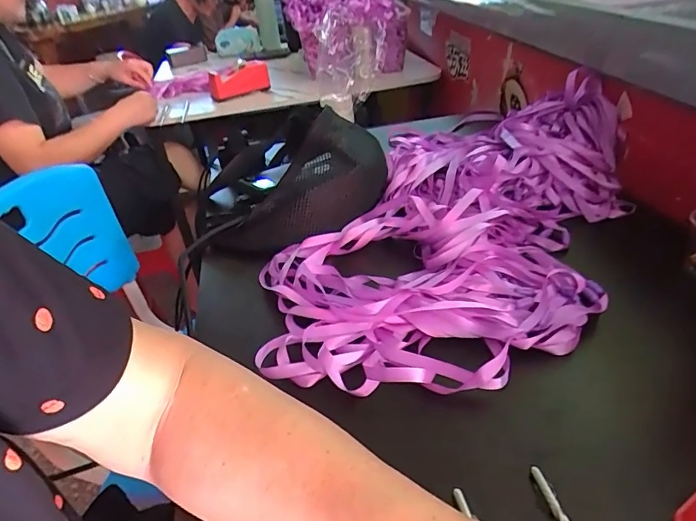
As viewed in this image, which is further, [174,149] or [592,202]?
[174,149]

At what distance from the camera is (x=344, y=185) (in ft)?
1.769

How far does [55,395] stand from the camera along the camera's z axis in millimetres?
229

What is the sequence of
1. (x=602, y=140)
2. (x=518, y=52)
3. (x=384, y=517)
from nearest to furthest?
(x=384, y=517) < (x=602, y=140) < (x=518, y=52)

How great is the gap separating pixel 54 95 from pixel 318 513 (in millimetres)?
1275

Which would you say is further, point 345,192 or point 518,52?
point 518,52

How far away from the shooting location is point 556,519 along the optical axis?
0.873ft

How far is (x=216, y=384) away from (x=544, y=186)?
437 millimetres

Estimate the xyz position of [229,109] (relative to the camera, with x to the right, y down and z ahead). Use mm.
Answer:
(-332, -423, 1332)

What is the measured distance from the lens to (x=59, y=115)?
1.133m

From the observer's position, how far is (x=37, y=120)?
1.029 metres

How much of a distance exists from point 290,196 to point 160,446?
32.5 cm

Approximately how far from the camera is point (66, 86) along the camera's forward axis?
56.06 inches

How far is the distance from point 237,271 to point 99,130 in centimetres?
91.1

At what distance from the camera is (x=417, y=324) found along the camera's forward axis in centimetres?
39.4

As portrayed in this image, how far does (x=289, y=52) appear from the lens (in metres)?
1.926

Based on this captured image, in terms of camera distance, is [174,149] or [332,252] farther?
[174,149]

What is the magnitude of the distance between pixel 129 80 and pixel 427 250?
124.1cm

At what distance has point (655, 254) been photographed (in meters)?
0.467

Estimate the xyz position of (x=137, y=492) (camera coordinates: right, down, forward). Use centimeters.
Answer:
(-20.9, 23.1, 47.2)

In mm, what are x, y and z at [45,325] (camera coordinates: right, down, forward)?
(-137, 29, 215)

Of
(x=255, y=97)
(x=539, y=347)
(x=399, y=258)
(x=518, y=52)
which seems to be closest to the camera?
(x=539, y=347)

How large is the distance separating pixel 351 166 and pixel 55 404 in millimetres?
400
